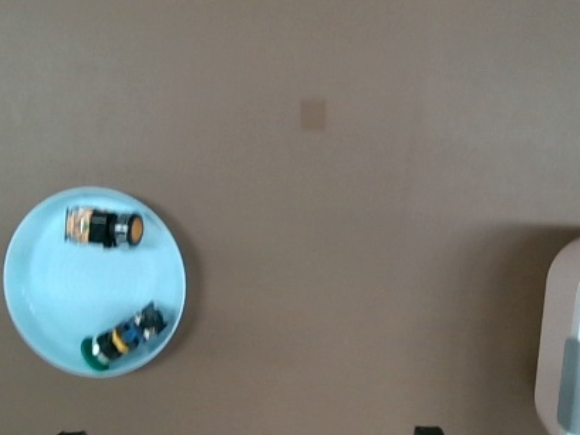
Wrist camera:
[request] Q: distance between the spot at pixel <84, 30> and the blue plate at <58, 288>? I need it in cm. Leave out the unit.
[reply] 25.8
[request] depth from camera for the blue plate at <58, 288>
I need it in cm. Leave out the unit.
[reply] 55.5
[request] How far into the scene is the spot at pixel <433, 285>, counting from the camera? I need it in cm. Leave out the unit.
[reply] 52.4
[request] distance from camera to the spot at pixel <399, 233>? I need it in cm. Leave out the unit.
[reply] 52.4
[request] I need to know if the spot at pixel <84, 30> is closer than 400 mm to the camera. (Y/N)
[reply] N
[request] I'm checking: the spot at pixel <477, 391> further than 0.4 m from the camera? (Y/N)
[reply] Y
